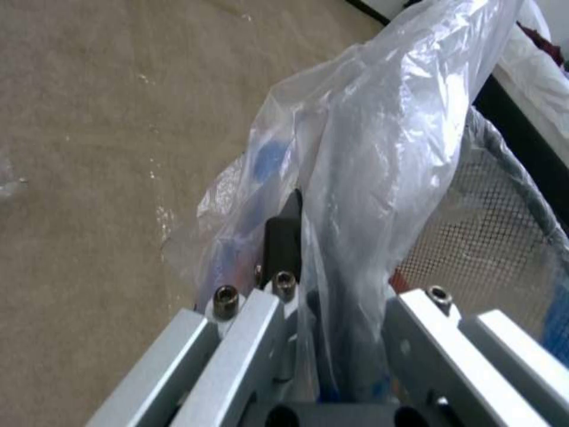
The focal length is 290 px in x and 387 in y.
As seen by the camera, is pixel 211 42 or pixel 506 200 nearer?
pixel 506 200

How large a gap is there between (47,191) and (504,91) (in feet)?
7.672

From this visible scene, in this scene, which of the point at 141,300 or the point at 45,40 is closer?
the point at 141,300

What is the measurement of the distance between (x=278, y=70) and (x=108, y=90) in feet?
2.047

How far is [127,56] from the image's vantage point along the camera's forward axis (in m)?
0.728

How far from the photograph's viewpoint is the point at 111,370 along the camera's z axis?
42.2 centimetres

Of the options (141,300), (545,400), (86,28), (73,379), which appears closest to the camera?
(545,400)

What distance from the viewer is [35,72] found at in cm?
57.7

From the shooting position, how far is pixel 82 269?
1.514ft

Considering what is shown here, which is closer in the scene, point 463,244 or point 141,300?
point 463,244

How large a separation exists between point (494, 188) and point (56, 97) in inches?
28.60

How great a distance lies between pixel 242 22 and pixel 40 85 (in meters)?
0.750

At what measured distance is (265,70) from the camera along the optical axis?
104.8cm

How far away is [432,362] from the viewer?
0.072m

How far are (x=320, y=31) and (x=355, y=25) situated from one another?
52.6cm

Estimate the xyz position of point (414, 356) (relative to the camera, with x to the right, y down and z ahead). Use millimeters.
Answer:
(36, 30, 80)

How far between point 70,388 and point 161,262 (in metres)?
0.192

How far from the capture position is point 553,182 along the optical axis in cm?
164.2

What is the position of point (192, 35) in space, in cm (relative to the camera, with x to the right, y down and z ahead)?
(-29.1, -41.7, 91.7)

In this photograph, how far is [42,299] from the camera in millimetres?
417

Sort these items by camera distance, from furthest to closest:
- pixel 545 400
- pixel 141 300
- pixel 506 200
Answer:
pixel 141 300 → pixel 506 200 → pixel 545 400

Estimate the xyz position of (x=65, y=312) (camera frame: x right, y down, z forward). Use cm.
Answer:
(-32.3, 11.3, 42.4)

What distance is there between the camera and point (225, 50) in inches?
38.37
